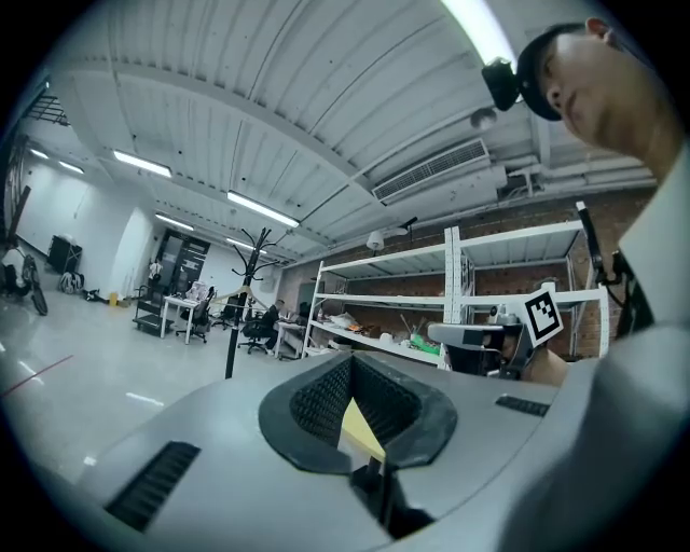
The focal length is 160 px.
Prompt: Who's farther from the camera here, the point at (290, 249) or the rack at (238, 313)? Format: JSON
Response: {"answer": "point at (290, 249)"}

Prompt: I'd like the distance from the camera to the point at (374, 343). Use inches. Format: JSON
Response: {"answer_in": 56.6}

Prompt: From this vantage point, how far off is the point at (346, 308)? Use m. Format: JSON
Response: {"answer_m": 2.827}

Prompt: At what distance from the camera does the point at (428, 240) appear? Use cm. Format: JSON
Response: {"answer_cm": 200.7}

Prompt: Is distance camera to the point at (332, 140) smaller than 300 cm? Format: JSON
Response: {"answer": true}

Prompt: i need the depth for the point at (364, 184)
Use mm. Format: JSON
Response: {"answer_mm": 1847}

